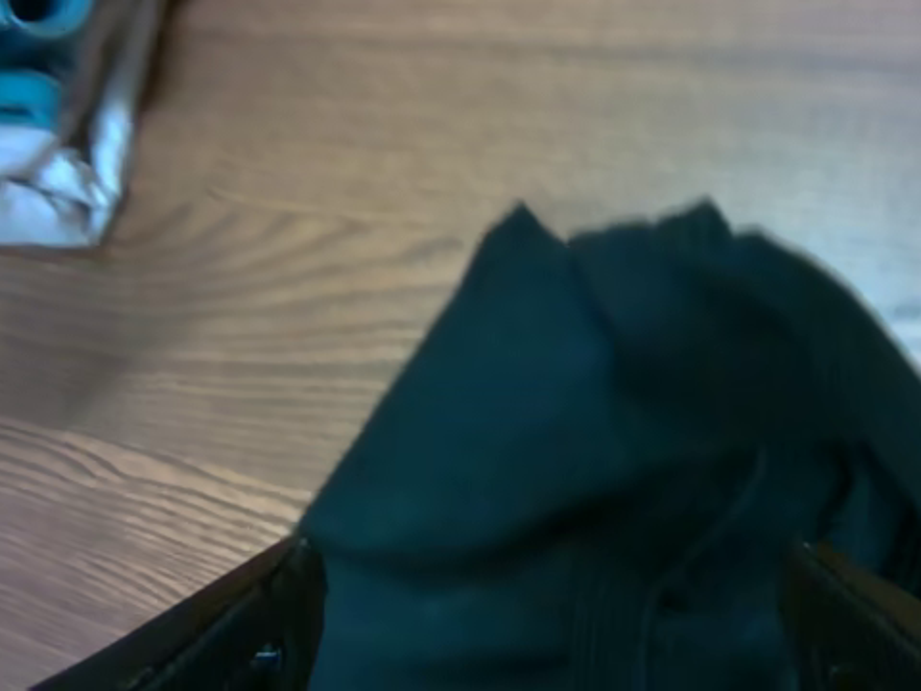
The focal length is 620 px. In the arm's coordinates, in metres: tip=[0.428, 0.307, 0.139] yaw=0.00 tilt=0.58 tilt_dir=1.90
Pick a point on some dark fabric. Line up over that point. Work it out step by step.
Dark fabric: at (657, 413)
Going straight down, the gripper lands at: (632, 482)
Gap right in the picture: about 0.009 m
Gap up in the picture: about 0.025 m
Picture right, in the arm's axes = (cos(yaw), sin(yaw)) = (cos(0.00), sin(0.00)) = (1.000, 0.000)
Picture up, in the arm's axes = (-sin(yaw), cos(yaw)) = (0.000, 1.000)
Move = gap right * picture right + gap up * picture up = 0.009 * (1.000, 0.000) + 0.025 * (0.000, 1.000) = (0.009, 0.025) m
Goal = tip + move = (0.428, 0.307) + (0.009, 0.025) = (0.437, 0.332) m
Distance to move = sqrt(0.009^2 + 0.025^2) = 0.027 m
Already lined up (within 0.02 m)? 0.027 >= 0.02, so no
